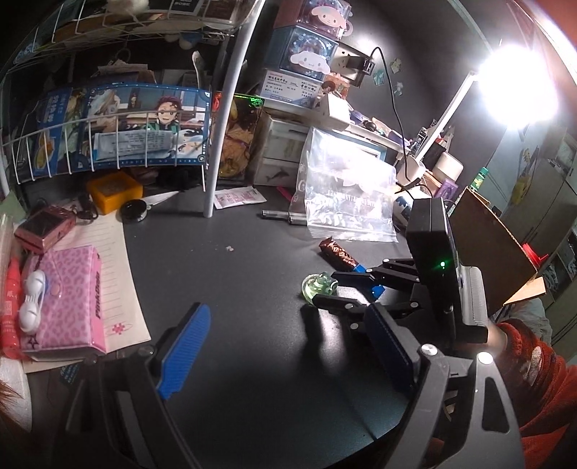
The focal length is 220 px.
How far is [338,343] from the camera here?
0.707ft

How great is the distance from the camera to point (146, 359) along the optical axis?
0.06 metres

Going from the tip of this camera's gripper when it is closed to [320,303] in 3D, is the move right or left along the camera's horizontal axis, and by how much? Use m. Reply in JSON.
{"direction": "right", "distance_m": 0.033}

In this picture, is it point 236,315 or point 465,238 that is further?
point 465,238

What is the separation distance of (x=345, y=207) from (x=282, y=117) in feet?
0.62

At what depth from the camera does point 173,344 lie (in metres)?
0.07

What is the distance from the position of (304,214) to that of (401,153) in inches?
11.33

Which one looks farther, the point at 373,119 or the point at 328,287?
the point at 373,119

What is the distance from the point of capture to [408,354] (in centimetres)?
6.7

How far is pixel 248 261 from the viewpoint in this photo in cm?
25.8

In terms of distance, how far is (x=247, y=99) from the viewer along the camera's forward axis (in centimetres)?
27.6

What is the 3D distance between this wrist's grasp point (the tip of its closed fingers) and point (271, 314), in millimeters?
96

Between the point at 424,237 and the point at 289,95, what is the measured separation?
12.29 inches

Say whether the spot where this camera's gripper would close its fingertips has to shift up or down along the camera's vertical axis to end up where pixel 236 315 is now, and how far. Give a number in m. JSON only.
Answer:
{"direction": "down", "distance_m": 0.035}

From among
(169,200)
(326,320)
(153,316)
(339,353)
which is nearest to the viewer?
(153,316)

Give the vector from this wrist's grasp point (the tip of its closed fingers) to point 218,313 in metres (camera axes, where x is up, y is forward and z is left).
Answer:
(-0.032, 0.068, 0.066)

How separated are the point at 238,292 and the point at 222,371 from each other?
0.283ft

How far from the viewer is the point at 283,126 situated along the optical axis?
1.059 feet

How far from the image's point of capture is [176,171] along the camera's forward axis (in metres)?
0.31

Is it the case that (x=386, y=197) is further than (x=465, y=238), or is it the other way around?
(x=386, y=197)

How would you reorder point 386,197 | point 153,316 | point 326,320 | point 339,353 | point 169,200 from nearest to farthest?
point 153,316 → point 339,353 → point 326,320 → point 169,200 → point 386,197

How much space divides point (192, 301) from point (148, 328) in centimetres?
5.3

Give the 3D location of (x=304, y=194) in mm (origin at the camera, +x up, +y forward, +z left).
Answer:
(74, 325, -27)

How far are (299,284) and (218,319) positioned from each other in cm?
10.4

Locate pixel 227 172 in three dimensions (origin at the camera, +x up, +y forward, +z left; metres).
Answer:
(0.122, 0.357, 0.102)

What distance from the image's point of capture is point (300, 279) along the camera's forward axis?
265mm

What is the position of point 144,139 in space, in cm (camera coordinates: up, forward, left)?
(12.2, 19.7, 16.6)
